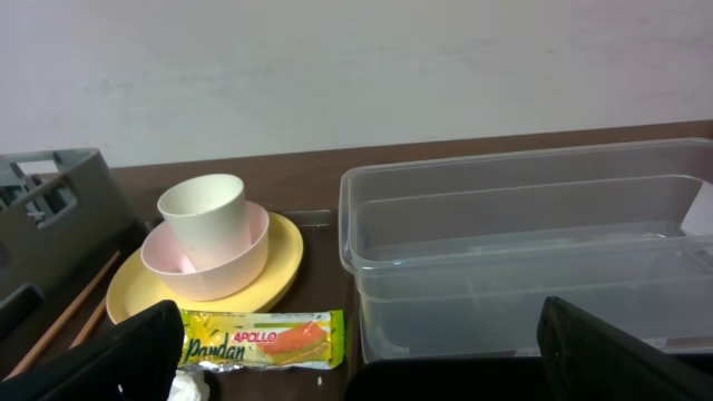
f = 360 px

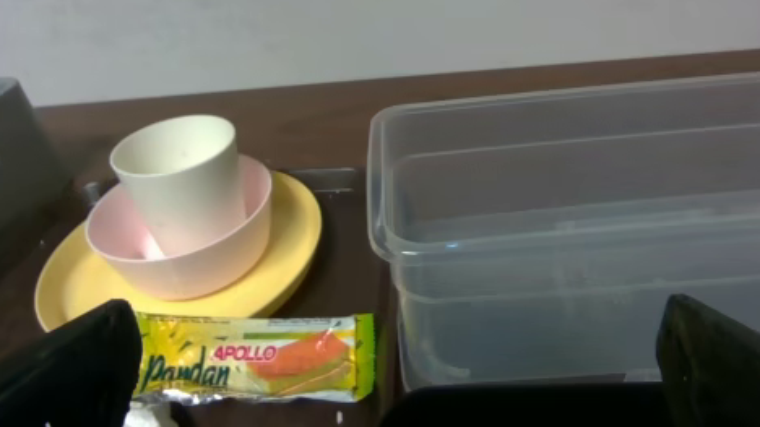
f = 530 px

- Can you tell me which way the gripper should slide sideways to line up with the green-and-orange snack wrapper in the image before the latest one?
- Left.
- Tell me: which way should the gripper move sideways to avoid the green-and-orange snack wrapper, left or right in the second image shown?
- Right.
